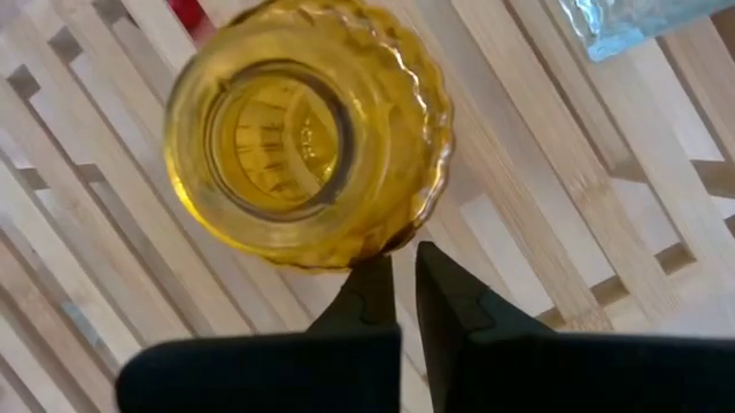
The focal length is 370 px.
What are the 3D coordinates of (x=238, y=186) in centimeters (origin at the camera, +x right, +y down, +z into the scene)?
(-3.2, -0.5, 9.2)

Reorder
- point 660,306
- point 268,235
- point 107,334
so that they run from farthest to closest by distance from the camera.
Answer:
point 107,334, point 660,306, point 268,235

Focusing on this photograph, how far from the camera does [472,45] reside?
0.15 meters

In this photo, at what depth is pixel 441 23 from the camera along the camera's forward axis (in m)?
0.14

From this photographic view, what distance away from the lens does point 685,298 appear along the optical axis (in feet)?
0.48

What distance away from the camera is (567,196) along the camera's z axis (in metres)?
0.15

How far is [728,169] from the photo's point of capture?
0.473 feet

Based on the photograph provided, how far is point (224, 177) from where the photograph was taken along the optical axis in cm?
9.2

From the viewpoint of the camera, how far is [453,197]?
0.519 ft

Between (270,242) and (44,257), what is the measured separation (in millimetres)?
166

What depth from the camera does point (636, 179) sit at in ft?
0.48

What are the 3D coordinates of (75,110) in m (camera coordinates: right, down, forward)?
(-0.135, -0.043, 0.170)

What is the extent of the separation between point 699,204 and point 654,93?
46 mm

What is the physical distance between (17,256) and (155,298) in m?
0.08

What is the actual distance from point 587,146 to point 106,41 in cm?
20.9

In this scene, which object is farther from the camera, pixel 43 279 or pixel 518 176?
pixel 43 279

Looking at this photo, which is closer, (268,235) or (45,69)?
(268,235)

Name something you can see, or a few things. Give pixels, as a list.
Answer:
- yellow ribbed glass vase (301, 149)
